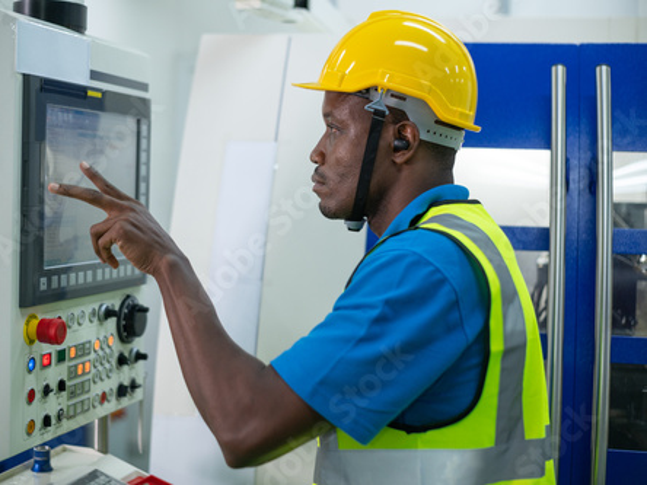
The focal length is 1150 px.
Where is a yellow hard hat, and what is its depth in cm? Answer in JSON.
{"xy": [405, 64], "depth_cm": 180.9}
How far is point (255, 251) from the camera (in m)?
2.838
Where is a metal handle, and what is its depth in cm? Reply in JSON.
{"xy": [555, 254], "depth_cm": 259.7}
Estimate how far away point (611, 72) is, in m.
2.640
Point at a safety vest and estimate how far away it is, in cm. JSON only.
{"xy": [502, 396], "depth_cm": 162.0}
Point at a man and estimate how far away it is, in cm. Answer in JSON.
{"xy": [395, 309], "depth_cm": 154.5}
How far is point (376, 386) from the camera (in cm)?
154.5
